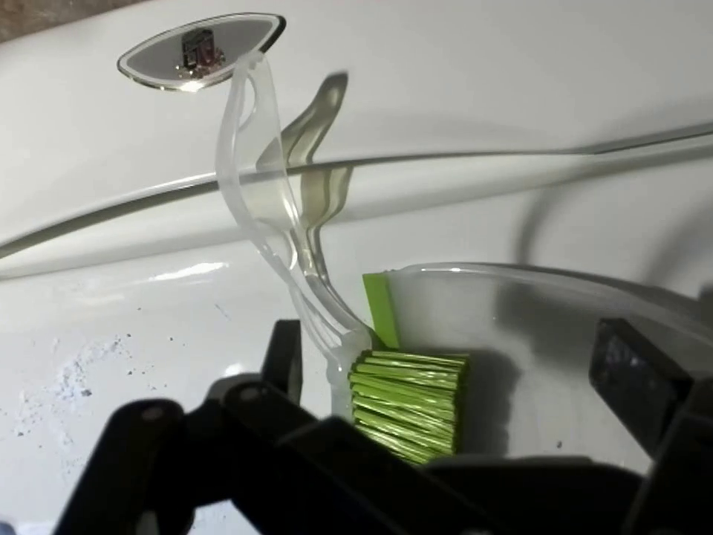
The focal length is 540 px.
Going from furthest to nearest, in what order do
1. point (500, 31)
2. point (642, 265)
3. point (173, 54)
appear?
point (173, 54) → point (500, 31) → point (642, 265)

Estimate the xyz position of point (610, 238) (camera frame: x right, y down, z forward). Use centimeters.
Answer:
(11.1, -1.2, 24.0)

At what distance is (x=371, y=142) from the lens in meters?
0.261

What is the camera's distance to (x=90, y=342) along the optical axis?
0.968ft

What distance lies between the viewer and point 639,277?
9.43 inches

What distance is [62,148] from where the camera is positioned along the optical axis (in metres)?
0.298

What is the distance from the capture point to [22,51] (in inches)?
12.34

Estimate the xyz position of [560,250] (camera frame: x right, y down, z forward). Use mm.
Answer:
(91, -7, 244)

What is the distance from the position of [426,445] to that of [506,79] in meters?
0.174

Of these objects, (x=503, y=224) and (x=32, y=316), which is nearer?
(x=503, y=224)

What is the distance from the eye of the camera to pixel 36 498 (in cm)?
34.7

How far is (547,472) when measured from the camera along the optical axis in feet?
0.308

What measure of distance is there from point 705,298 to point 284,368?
0.203m

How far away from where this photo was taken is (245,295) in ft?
0.898

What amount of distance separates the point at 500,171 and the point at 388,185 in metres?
0.053

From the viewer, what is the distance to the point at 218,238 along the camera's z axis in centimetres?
28.1

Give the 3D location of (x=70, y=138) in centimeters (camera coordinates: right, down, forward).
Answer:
(-15.7, -7.1, 29.8)

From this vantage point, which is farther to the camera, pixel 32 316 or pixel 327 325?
pixel 32 316

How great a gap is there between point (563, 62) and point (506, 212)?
74mm

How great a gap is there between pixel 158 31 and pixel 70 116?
0.221ft

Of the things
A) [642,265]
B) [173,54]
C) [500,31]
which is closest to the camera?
[642,265]

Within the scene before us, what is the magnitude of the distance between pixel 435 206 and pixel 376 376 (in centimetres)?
8.5

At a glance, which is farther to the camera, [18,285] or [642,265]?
[18,285]
